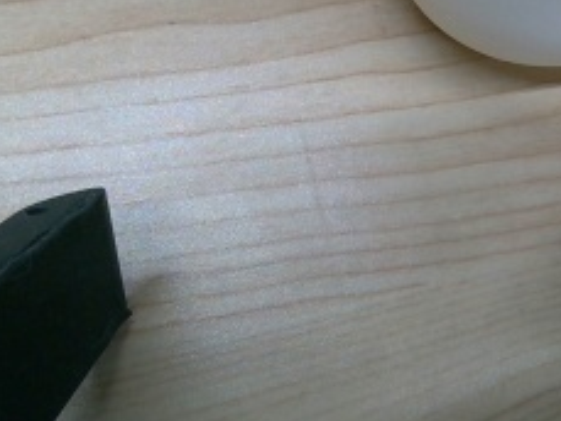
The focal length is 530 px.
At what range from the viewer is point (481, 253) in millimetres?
101

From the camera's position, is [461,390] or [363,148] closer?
[461,390]

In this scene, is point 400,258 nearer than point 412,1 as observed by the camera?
Yes

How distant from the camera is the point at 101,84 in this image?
0.12 m

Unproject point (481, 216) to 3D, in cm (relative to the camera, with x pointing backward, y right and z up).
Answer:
(-10.4, 4.1, -0.1)

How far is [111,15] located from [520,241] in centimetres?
10.6

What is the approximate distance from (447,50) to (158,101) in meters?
0.07

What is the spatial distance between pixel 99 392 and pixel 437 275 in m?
0.07

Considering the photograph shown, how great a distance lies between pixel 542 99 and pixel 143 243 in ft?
0.30

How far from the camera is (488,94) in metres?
0.12

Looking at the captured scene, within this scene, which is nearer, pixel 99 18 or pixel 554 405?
pixel 554 405

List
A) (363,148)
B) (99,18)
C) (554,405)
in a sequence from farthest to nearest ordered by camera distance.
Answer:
1. (99,18)
2. (363,148)
3. (554,405)

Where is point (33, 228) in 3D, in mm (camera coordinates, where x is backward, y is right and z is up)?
(-74, -32, -2)

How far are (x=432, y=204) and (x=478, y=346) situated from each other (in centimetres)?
3.0

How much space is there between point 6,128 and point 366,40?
8.1 cm

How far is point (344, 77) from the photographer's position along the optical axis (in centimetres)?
12.0

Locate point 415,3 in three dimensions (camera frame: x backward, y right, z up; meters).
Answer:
(-0.126, 0.033, 0.050)

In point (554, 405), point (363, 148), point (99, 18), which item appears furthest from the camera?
point (99, 18)

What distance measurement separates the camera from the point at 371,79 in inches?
4.69

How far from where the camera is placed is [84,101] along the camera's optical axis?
124mm

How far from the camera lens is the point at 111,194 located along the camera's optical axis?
11.5 cm

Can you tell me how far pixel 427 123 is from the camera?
0.372 feet

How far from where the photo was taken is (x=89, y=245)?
3.15 inches
